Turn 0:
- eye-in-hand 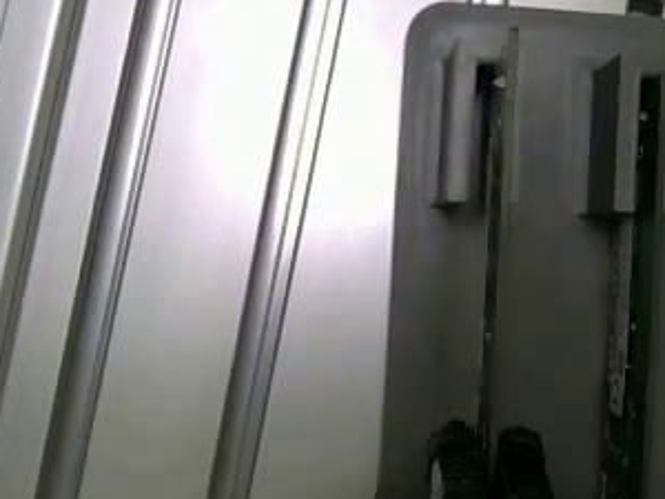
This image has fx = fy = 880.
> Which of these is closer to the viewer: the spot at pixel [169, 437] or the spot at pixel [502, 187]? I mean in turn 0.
The spot at pixel [502, 187]
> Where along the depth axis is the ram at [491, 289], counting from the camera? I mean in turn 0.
19.9 centimeters
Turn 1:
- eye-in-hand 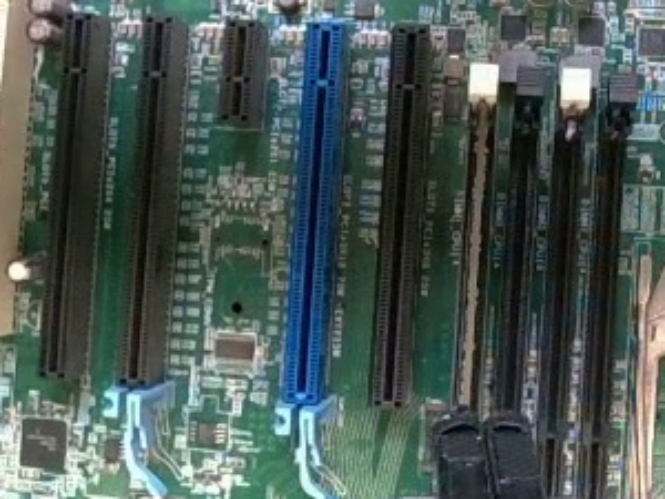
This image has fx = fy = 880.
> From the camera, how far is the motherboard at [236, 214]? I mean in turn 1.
21.9 centimeters
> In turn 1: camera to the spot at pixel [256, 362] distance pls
21.9 centimeters
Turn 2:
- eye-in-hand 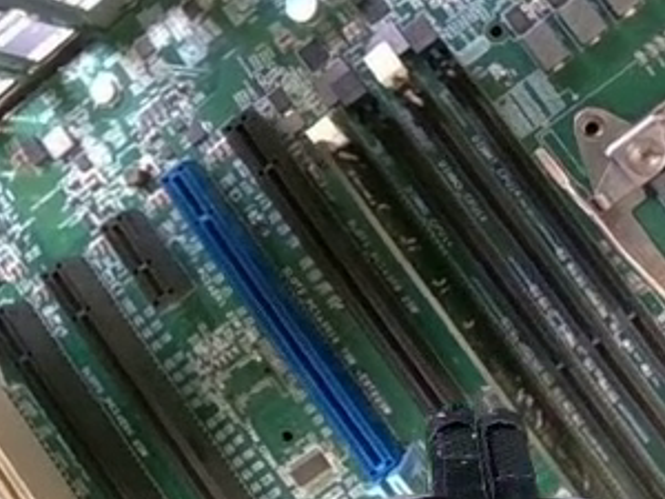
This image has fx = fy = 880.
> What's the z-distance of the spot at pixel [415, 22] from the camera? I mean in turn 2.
18.9 centimeters
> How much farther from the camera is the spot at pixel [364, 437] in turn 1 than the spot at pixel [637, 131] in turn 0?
3.0 centimeters
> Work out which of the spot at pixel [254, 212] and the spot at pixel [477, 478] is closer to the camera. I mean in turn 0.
The spot at pixel [477, 478]
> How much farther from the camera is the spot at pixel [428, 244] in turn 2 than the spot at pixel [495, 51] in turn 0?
2.9 centimeters
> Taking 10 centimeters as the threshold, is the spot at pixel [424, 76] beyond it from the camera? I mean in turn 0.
Yes
